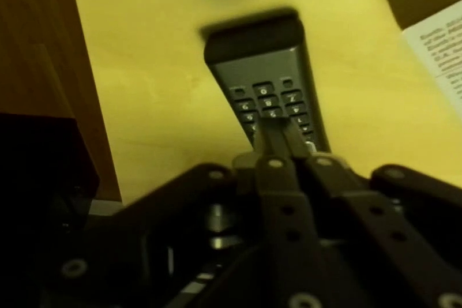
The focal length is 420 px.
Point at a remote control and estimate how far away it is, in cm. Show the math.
Pixel: (257, 62)
Edge pixels: (226, 97), (312, 78)
Apparent size = sqrt((312 - 226)^2 + (97 - 78)^2) = 88 px
True size: about 4.5 cm
Depth = focal length * true size / apparent size = 420 * 4.5 / 88 = 21.5 cm
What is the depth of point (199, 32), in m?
0.230
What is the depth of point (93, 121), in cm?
215.7
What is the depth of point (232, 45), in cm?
21.5
